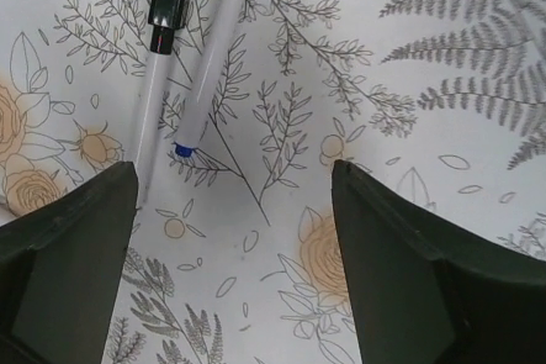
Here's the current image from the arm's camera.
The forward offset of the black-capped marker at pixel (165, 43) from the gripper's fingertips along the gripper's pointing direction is 6 cm.
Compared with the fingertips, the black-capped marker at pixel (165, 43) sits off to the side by 3 cm left.
